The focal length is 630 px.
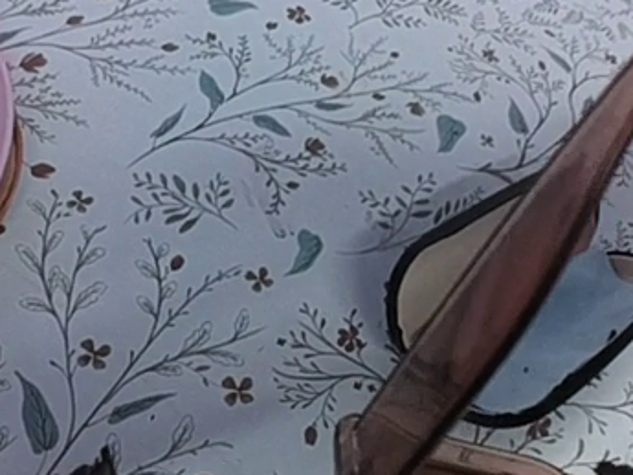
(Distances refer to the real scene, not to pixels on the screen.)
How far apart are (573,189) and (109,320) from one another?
0.225 m

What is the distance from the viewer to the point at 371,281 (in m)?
0.304

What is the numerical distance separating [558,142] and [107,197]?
290mm

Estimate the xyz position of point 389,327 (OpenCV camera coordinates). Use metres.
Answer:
(0.031, 0.039, 0.267)

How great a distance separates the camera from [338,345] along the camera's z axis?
282 millimetres

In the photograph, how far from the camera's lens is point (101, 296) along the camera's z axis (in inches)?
10.34

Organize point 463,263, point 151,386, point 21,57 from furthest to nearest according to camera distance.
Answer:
1. point 21,57
2. point 463,263
3. point 151,386

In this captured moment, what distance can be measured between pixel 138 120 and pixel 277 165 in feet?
0.254

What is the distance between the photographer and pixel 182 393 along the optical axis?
0.252 m

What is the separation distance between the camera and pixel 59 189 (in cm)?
28.2

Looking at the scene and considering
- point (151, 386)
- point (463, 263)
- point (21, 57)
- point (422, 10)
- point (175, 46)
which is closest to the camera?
point (151, 386)

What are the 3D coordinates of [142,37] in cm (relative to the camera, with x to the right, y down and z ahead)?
(-10.3, -11.6, 34.5)

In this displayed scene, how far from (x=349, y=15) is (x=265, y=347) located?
9.52 inches

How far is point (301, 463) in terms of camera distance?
9.82 inches

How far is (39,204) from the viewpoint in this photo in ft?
0.902

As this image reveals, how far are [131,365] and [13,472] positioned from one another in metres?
0.067

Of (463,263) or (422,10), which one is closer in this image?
(463,263)

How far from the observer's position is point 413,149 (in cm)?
35.7

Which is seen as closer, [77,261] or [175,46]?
[77,261]

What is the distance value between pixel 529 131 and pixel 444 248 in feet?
0.554

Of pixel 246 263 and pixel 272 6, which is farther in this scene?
pixel 272 6

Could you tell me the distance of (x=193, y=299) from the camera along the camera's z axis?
27.4cm

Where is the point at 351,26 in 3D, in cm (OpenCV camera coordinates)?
(2.2, -14.0, 39.9)
